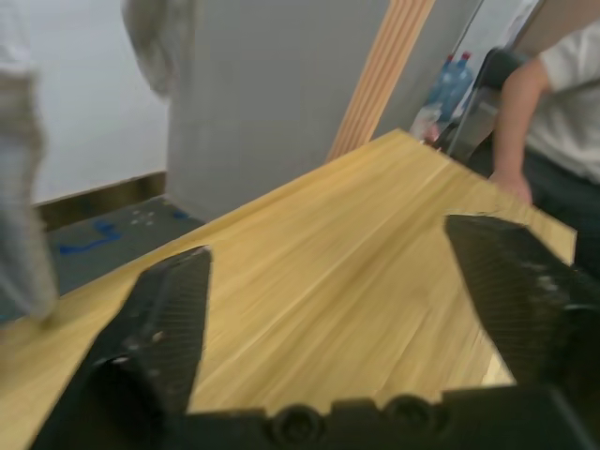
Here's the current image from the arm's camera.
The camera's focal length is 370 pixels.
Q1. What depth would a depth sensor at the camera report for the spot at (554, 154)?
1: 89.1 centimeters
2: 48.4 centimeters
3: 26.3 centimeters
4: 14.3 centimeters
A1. 1

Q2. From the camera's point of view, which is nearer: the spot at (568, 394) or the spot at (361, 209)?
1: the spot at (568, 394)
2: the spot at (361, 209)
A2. 1

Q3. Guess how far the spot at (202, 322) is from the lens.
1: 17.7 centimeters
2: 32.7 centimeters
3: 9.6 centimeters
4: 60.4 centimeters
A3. 3

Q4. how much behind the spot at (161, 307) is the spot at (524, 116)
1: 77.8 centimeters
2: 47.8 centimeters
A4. 1

